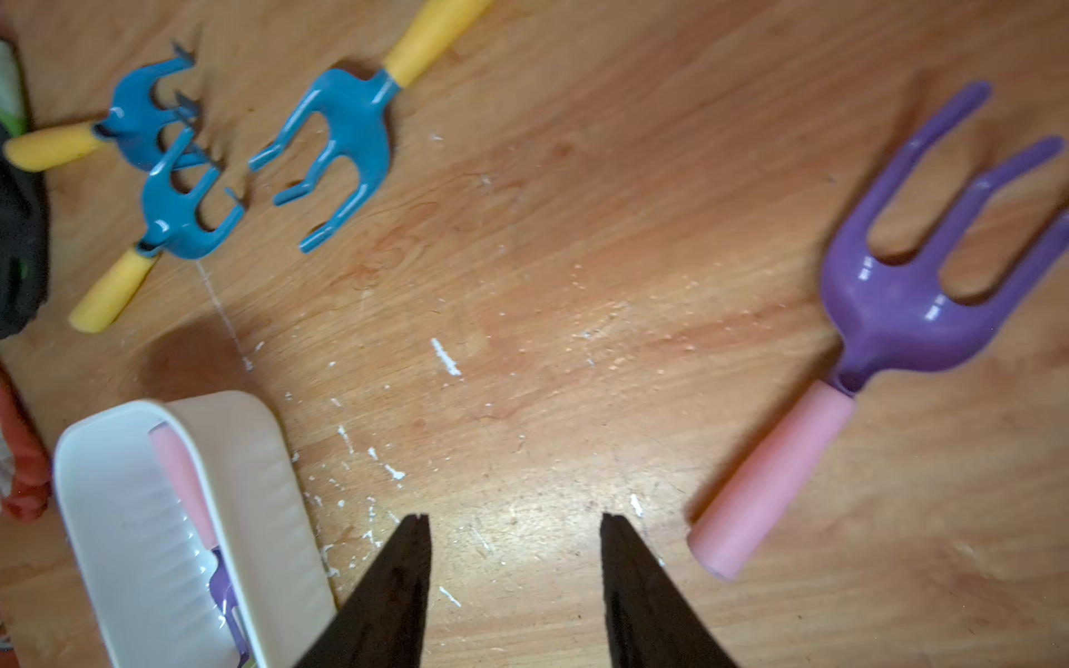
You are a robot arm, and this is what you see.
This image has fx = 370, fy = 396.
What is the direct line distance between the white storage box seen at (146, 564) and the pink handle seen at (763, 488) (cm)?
45.3 centimetres

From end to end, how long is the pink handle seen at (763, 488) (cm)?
10.0 centimetres

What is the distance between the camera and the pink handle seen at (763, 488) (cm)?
17.9 centimetres

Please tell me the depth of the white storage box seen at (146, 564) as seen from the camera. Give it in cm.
30.4 centimetres

